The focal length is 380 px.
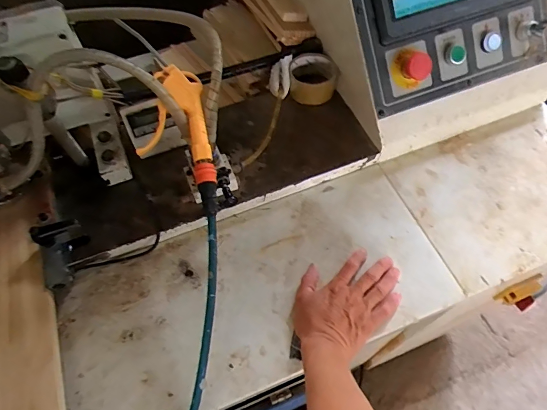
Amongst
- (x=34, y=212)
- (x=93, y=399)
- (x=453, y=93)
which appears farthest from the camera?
(x=453, y=93)

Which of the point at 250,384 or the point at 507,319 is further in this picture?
the point at 507,319

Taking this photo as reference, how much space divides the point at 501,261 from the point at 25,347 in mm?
622

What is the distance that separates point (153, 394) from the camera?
46.6 cm

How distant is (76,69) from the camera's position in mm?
508

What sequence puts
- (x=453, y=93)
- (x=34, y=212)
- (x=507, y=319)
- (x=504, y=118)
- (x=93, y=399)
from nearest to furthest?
1. (x=93, y=399)
2. (x=34, y=212)
3. (x=453, y=93)
4. (x=504, y=118)
5. (x=507, y=319)

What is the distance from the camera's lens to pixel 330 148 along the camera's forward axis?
598mm

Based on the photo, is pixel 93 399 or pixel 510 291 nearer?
pixel 93 399

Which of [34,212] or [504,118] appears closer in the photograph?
[34,212]

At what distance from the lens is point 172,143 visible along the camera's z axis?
0.606 meters

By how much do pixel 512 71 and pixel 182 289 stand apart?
2.040ft

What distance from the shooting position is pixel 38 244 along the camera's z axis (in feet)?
1.645

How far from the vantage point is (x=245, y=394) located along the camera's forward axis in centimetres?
46.2

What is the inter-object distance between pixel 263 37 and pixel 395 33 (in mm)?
272

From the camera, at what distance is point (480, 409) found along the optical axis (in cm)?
113.0

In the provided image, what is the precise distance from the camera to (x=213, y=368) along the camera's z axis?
1.556 ft

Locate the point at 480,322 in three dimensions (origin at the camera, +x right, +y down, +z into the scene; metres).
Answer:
(0.657, 0.373, 1.209)

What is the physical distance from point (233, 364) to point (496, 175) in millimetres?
495

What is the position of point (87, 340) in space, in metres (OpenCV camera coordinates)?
(-0.241, 0.176, 0.495)

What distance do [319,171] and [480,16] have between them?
0.344 m

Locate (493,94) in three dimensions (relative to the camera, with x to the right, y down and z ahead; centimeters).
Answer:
(36.4, -18.3, 63.0)

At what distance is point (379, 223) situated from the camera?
1.879 feet

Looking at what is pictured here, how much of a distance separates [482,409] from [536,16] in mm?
1066
